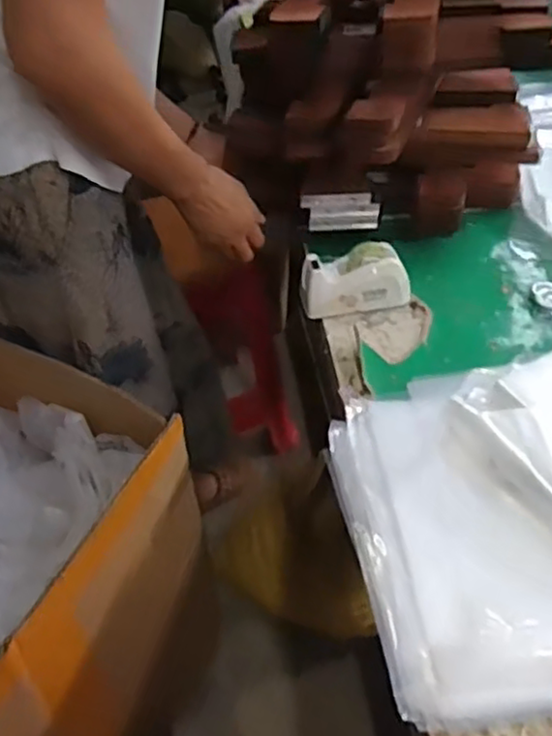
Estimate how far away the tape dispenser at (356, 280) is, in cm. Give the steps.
Endpoints: (300, 288), (407, 272)
True size ≈ 12.1 cm
Size in the image = √((407 - 300)² + (288 - 272)²) = 108 px
Focal length ≈ 680 px
Distance from the camera = focal length × true size / size in the image = 680 × 12.1 / 108 = 76.2 cm
